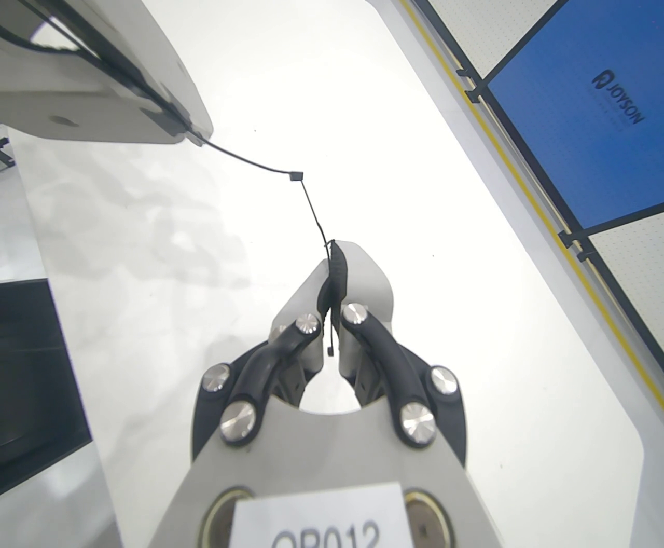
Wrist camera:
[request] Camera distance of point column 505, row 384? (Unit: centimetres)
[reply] 29.9cm.
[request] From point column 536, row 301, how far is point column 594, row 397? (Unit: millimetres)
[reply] 165mm.
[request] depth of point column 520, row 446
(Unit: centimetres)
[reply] 27.5cm.
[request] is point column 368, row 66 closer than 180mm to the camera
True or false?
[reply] False.
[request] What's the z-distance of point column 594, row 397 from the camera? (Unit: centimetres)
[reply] 35.9cm.
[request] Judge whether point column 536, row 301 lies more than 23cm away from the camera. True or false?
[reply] True.
